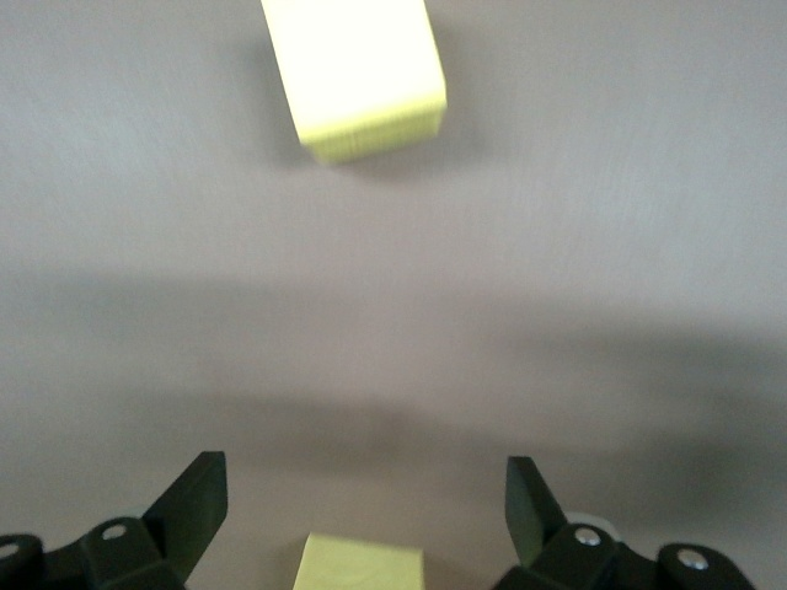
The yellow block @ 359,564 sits 11 cm from the gripper's fingertips.
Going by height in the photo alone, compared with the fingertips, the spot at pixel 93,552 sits lower.
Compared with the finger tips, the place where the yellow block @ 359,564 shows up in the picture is lower.
